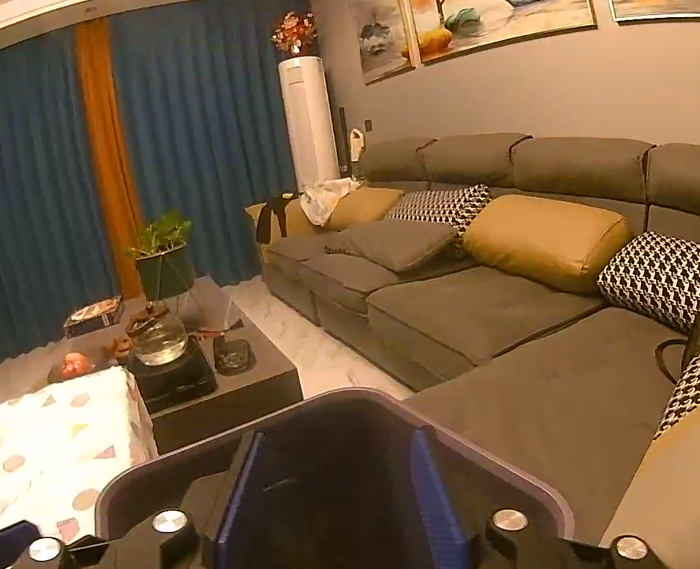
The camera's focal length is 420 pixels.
Operator: I want to know how far the surface at column 309, row 90 is from the camera. (Unit: metres)
Robot: around 3.05 m
Operator: Estimate how far from the lens the surface at column 636, row 423 is. (Unit: metres)
Robot: around 0.62 m
Operator: I'm wondering how far the surface at column 144, row 323 is from the surface at column 283, row 464. (Unit: metres)
Robot: around 0.73 m
Operator: Estimate the extra distance from the camera to the surface at column 235, row 230 compared with the surface at column 144, row 323. (Unit: metres)
Robot: around 2.44 m
Operator: Work out whether the surface at column 283, row 464 or the surface at column 310, row 225 is the more distant one.
Robot: the surface at column 310, row 225
Operator: Is the surface at column 44, row 120 at less than 1 m from the camera? Return a boolean.
Robot: false
Operator: I'm wondering how far the surface at column 309, row 90 is from the surface at column 636, row 423. (Unit: metres)
Robot: around 3.11 m
Operator: How far apart, point to point, are the surface at column 44, row 120 and the surface at column 235, row 230? (Unit: metres)
Robot: around 1.85 m
